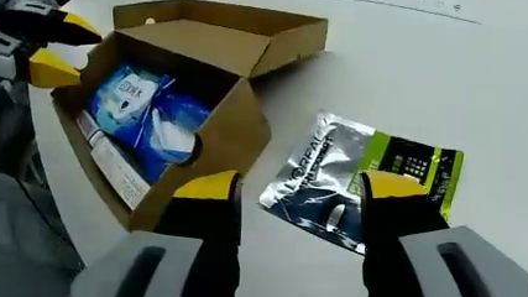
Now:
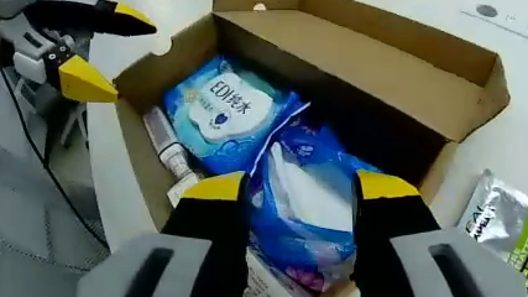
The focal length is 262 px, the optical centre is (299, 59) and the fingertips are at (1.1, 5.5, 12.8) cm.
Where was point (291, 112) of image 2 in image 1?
[163, 86]
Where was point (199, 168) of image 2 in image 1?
[114, 142]
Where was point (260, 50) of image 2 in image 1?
[148, 52]
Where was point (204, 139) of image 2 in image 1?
[116, 121]
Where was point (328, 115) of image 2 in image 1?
[189, 86]
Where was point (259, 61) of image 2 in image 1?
[147, 60]
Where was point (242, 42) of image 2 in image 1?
[137, 49]
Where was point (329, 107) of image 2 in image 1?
[190, 80]
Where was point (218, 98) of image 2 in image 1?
[123, 92]
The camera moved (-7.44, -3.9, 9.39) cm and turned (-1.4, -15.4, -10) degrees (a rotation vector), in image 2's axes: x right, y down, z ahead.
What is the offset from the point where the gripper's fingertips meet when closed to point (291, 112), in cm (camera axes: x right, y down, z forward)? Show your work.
Match in image 1: (163, 86)
Lens distortion: large, but it has little effect on this depth
With the camera's turn undone = (163, 86) rotated by (1.4, 15.4, 10) degrees = (241, 61)
Parallax in y = 61 - 112 = -51 px
Pixels from centre = 61 - 59 = 2 px
Depth = (focal length * move down - pixels from centre * move ahead) / parallax = (262 * (-3.9) - 2 * 9.39) / (-51) = (-1021.8 - 18.78) / (-51) = -1040.58 / (-51) = 20.4 cm
Right of the camera = (x - centre x) * depth / focal length = (291 - 299) * 20.4 / 262 = -0.6 cm
Down from the camera = (y - centre y) * depth / focal length = (112 - 59) * 20.4 / 262 = 4.1 cm
Offset = (right, down, depth) - fingertips = (-0.6, 4.1, 20.4) - (1.1, 5.5, 12.8) = (-1.7, -1.4, 7.6) cm
Between the fingers? no
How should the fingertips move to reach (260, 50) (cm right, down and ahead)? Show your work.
Match in image 1: (148, 52)
Lens distortion: too large to triangulate
Depth ~ 25.0 cm
Right of the camera = (x - centre x) * depth / focal length = (260 - 299) * 25.0 / 262 = -3.7 cm
Down from the camera = (y - centre y) * depth / focal length = (50 - 59) * 25.0 / 262 = -0.9 cm
Offset = (right, down, depth) - fingertips = (-3.7, -0.9, 25.0) - (1.1, 5.5, 12.8) = (-4.8, -6.4, 12.2) cm
Between the fingers? no
